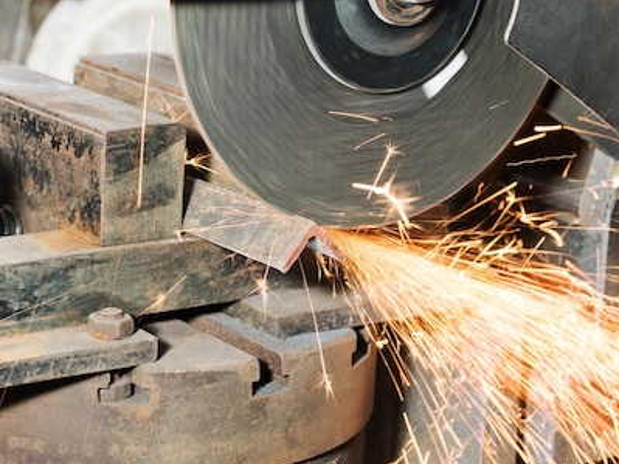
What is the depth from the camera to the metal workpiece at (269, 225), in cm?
213.9
